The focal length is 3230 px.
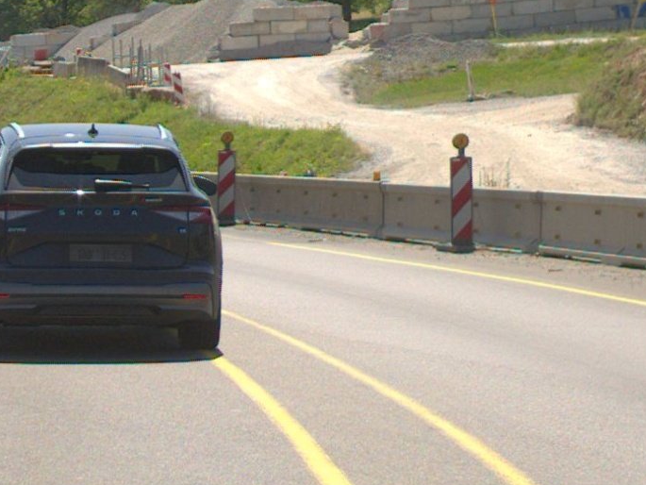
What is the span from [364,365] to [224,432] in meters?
4.74

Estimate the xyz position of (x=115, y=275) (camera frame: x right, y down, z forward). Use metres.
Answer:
(-1.36, 0.22, 21.13)

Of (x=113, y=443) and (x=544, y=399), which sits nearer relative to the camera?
(x=113, y=443)

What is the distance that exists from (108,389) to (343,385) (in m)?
1.45

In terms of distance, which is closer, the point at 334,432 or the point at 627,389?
the point at 334,432

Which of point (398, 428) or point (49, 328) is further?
point (49, 328)

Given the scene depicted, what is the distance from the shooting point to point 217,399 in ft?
60.9

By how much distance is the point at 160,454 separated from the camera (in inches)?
603

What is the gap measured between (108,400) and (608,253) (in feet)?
64.1

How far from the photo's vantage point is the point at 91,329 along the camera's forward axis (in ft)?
70.7

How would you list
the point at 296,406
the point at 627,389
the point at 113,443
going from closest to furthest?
the point at 113,443
the point at 296,406
the point at 627,389

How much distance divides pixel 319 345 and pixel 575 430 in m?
6.52

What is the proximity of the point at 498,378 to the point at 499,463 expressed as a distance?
5278 mm

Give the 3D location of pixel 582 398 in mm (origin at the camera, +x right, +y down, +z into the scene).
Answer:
(1488, 891, 18633)

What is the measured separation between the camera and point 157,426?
16.9 metres

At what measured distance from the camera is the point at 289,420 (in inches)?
676

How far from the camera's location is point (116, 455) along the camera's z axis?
15.3m

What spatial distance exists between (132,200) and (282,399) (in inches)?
116

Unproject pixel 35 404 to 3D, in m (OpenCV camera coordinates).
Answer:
(-1.62, 0.91, 18.23)

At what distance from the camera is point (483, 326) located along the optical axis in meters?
25.6

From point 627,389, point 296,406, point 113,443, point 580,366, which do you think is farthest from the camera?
point 580,366

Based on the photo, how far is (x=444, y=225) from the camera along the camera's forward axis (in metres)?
43.6

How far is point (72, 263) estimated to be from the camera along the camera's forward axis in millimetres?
21134
